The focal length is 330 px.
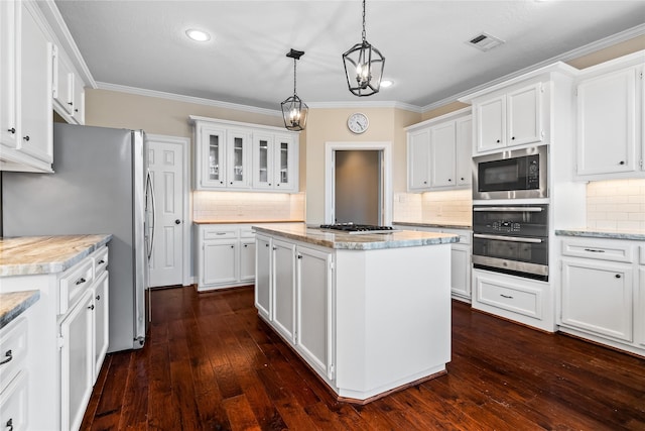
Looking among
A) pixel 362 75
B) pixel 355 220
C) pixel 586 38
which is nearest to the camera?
pixel 362 75

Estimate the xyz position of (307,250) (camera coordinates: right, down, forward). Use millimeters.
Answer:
(-95, 230, 2180)

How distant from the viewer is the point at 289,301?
8.25 ft

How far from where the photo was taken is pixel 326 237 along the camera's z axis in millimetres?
2090

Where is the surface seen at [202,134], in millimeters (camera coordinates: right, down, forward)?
(-1644, -1101, 4555)

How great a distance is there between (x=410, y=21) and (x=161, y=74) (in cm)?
282

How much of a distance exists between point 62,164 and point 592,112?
4.26 meters

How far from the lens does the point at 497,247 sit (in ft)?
11.1

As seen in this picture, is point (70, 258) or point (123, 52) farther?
point (123, 52)

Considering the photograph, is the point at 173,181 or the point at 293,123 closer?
the point at 293,123

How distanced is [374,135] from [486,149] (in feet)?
5.81

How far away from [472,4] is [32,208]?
3.51 m

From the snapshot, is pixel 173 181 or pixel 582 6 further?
pixel 173 181

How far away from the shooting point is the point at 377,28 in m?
2.94

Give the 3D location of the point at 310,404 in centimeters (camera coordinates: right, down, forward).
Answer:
(-7, 107, 189)

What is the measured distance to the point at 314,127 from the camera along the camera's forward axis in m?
4.98

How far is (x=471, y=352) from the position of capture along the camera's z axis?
2.55 metres

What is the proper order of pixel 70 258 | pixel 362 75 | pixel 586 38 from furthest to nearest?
pixel 586 38
pixel 362 75
pixel 70 258

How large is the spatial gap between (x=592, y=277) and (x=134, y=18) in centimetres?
435

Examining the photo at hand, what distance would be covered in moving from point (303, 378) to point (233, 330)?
3.57 ft

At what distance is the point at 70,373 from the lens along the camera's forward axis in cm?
147

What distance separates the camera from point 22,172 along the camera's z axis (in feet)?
7.36

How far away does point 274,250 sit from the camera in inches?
107
